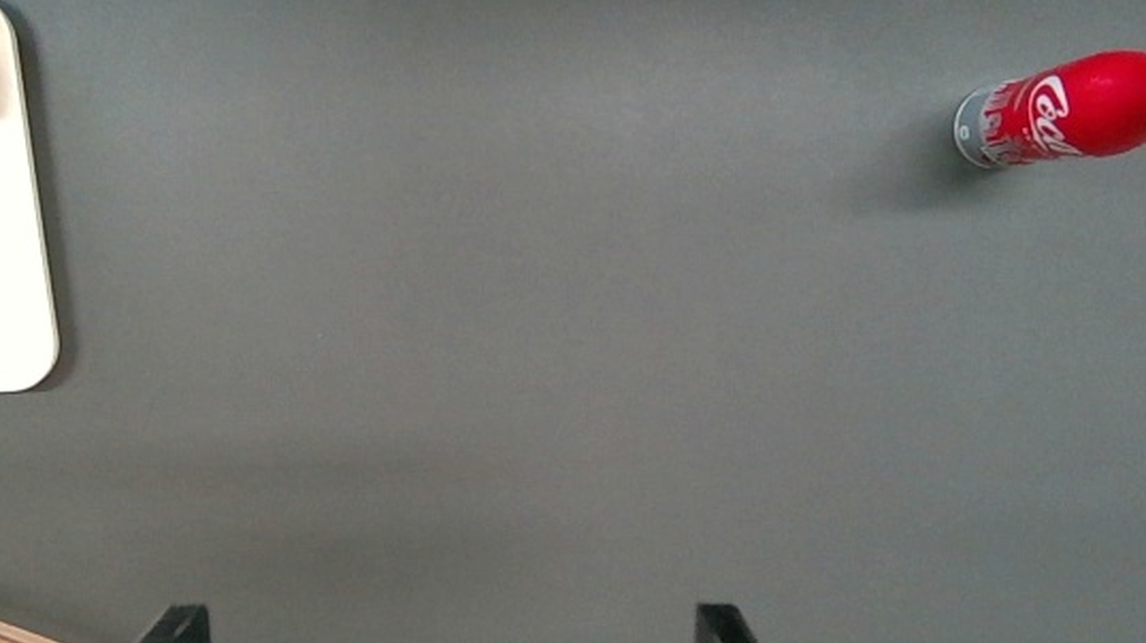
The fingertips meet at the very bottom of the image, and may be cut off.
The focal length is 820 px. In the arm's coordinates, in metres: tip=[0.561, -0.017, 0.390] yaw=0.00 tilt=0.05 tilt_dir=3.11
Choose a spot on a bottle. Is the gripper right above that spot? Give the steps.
Bottle: pixel (1098, 103)
Spot straight below the gripper: (511, 342)
Error right in the image ~ 0.288 m
Error up in the image ~ 0.128 m
Image right, in the arm's axes = (cos(yaw), sin(yaw)) = (cos(0.00), sin(0.00)) = (1.000, 0.000)
Image up, in the arm's axes = (-sin(yaw), cos(yaw)) = (0.000, 1.000)
Move = error right * image right + error up * image up = 0.288 * (1.000, 0.000) + 0.128 * (0.000, 1.000) = (0.288, 0.128) m
Target = tip + move = (0.561, -0.017) + (0.288, 0.128) = (0.849, 0.111) m
Distance to move = sqrt(0.288**2 + 0.128**2) = 0.315 m
Lined up (within 0.02 m)? 0.315 >= 0.02, so no
